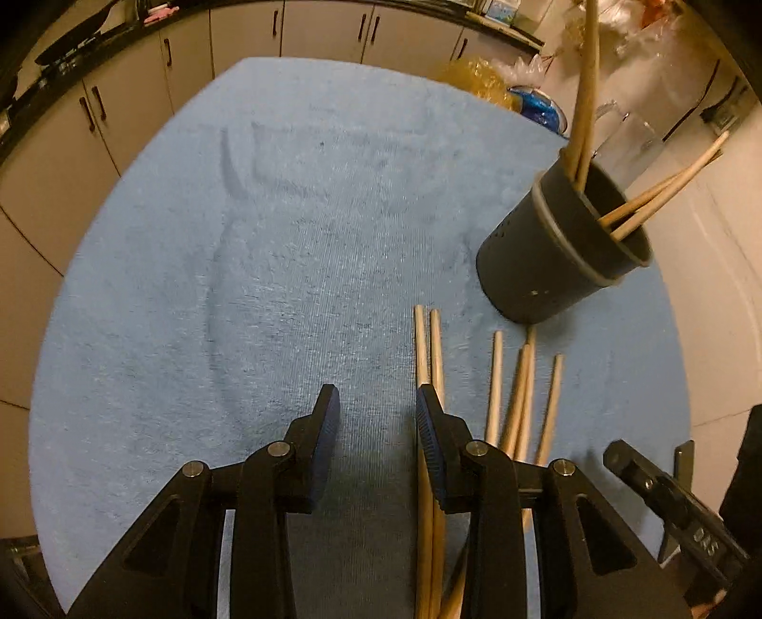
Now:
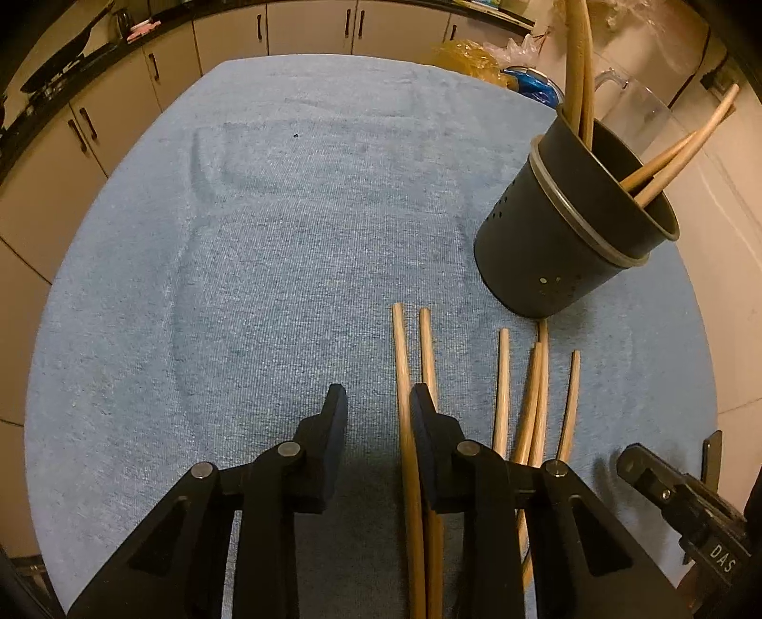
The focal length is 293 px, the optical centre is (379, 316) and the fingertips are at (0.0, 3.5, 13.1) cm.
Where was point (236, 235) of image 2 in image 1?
[270, 232]
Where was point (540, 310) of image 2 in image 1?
[530, 317]
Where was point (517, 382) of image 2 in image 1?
[508, 377]
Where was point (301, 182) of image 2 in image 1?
[327, 189]
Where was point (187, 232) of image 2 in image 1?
[222, 224]
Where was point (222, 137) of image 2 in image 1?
[251, 137]
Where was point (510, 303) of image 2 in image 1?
[505, 310]
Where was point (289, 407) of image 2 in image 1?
[318, 387]
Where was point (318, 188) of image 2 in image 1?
[343, 196]
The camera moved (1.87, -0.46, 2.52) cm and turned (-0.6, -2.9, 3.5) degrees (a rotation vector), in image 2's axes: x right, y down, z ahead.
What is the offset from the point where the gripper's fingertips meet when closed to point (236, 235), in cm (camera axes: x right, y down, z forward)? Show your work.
In image 1: (270, 232)
Lens distortion: too large to triangulate
Depth by eye ≈ 15.3 cm
Right of the camera ≈ -8.4 cm
Down from the camera ≈ -4.8 cm
From the fingertips = (right, down, depth) − fingertips = (-8.4, -4.8, 15.3) − (0.0, 3.5, 13.1) = (-8.4, -8.3, 2.2) cm
Would the fingertips close on that exact spot? no
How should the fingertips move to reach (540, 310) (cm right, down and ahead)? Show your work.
In image 1: (530, 317)
Lens distortion: too large to triangulate
Depth by eye ≈ 14.8 cm
Right of the camera ≈ 9.2 cm
Down from the camera ≈ -0.4 cm
From the fingertips = (right, down, depth) − fingertips = (9.2, -0.4, 14.8) − (0.0, 3.5, 13.1) = (9.2, -3.9, 1.7) cm
Would the fingertips close on that exact spot? no
